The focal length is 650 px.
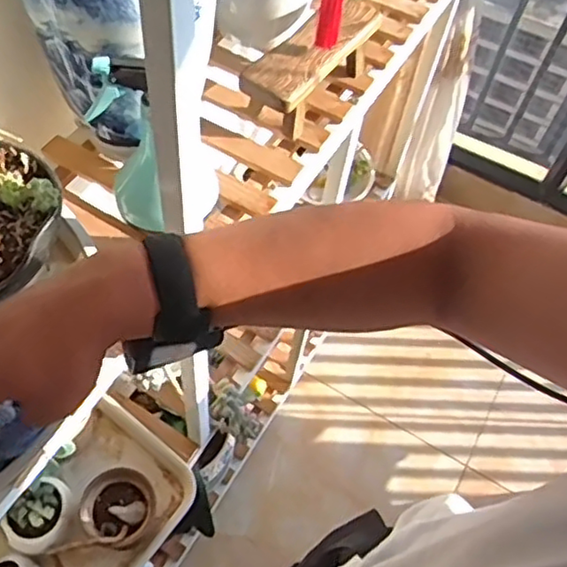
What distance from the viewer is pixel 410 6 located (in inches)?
40.12

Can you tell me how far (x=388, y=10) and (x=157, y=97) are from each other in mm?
699

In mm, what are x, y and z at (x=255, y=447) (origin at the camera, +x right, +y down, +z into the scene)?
(-73, 404, 1649)

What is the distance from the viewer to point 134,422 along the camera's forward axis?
104.6 cm

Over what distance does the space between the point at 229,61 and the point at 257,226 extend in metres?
0.560

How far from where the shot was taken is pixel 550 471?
1.696m

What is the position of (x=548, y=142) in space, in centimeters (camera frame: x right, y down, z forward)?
(92.8, -49.8, 232.3)

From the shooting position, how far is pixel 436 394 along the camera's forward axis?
5.851ft

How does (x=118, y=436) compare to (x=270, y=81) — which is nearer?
(x=270, y=81)

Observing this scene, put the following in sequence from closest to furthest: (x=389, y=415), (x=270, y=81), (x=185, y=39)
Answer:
(x=185, y=39) → (x=270, y=81) → (x=389, y=415)

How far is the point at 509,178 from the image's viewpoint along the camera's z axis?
2006 mm

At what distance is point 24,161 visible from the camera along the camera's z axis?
0.568m

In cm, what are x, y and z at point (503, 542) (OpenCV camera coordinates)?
(10.9, 12.8, 34.3)

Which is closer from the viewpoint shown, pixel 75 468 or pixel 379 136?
pixel 75 468

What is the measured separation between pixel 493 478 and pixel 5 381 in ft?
5.012

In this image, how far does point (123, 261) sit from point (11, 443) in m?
0.168

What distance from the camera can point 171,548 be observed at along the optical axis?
149.0 centimetres

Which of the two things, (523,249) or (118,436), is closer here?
(523,249)

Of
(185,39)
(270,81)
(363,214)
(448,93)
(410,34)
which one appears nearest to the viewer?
(185,39)

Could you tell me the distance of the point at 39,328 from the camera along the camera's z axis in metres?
0.399

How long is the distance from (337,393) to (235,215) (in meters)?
1.080

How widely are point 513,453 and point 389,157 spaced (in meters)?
0.810

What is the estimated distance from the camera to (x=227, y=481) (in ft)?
5.246
